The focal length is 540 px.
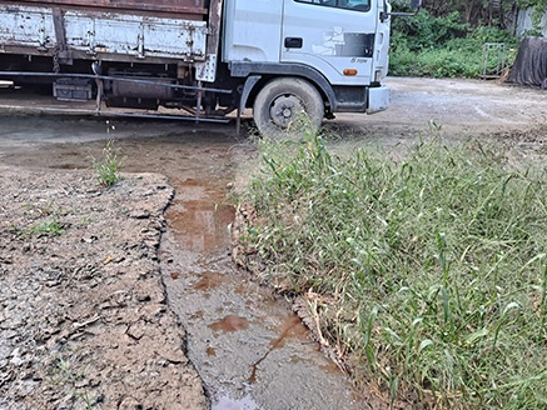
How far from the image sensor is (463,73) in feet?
57.6

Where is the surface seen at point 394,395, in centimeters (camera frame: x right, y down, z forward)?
(50, 79, 234)

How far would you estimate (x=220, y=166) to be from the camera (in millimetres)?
5814

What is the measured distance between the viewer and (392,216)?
10.9 ft

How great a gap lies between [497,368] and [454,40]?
68.4 ft

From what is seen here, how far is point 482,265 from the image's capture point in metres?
2.82

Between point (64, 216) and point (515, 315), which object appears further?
point (64, 216)

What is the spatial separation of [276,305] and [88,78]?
4.63 m

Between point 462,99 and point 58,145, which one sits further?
point 462,99

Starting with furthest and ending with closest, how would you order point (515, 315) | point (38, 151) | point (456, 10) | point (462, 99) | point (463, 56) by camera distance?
point (456, 10)
point (463, 56)
point (462, 99)
point (38, 151)
point (515, 315)

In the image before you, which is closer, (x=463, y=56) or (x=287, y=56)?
(x=287, y=56)

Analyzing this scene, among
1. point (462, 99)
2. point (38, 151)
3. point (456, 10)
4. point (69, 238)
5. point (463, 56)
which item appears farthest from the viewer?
point (456, 10)

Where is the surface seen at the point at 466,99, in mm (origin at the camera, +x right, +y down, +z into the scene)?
(4209, -2325, 12089)

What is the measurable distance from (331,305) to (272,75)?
13.9ft

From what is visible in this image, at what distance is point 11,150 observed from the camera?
599cm

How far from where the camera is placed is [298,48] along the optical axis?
643 cm

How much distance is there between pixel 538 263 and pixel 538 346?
2.40ft

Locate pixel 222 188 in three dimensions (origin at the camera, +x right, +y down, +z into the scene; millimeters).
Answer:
(-483, -160, 5089)

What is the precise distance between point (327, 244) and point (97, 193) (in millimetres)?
2236

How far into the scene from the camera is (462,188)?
371 centimetres

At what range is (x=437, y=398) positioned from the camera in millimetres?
2222

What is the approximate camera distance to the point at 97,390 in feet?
7.35

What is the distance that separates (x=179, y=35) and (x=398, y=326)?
4.80 metres
